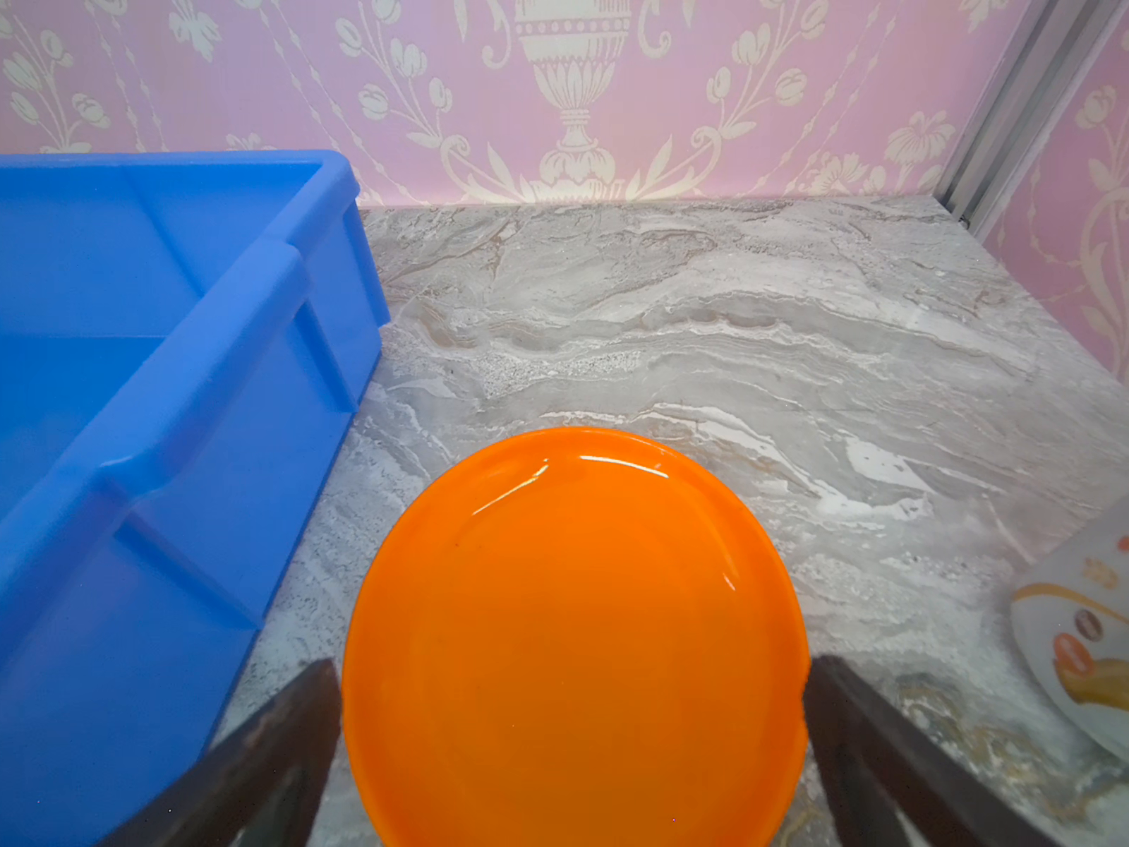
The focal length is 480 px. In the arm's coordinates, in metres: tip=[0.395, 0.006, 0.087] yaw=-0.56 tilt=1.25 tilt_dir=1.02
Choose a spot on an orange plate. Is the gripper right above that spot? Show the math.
Orange plate: at (574, 677)
Going straight down, the gripper lands at: (574, 764)
Gap right in the picture ≈ 0.000 m
Gap up in the picture ≈ 0.022 m
Picture right, in the arm's axes = (cos(yaw), sin(yaw)) = (cos(-0.56), sin(-0.56)) = (0.847, -0.531)
Picture up, in the arm's axes = (-sin(yaw), cos(yaw)) = (0.531, 0.847)
Move = gap right * picture right + gap up * picture up = 0.000 * (0.847, -0.531) + 0.022 * (0.531, 0.847) = (0.012, 0.019) m
Goal = tip + move = (0.395, 0.006) + (0.012, 0.019) = (0.407, 0.025) m
Length of the move = sqrt(0.012^2 + 0.019^2) = 0.022 m
Lined up (within 0.02 m)? 0.022 >= 0.02, so no
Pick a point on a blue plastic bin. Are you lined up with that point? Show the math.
Blue plastic bin: at (140, 313)
Going straight down, the gripper lands at: (574, 764)
Gap right in the picture ≈ -0.245 m
Gap up in the picture ≈ 0.203 m
Picture right, in the arm's axes = (cos(yaw), sin(yaw)) = (cos(-0.56), sin(-0.56)) = (0.847, -0.531)
Picture up, in the arm's axes = (-sin(yaw), cos(yaw)) = (0.531, 0.847)
Move = gap right * picture right + gap up * picture up = -0.245 * (0.847, -0.531) + 0.203 * (0.531, 0.847) = (-0.100, 0.302) m
Goal = tip + move = (0.395, 0.006) + (-0.100, 0.302) = (0.295, 0.308) m
Length of the move = sqrt((-0.100)^2 + 0.302^2) = 0.318 m
Lined up (within 0.02 m)? 0.318 >= 0.02, so no
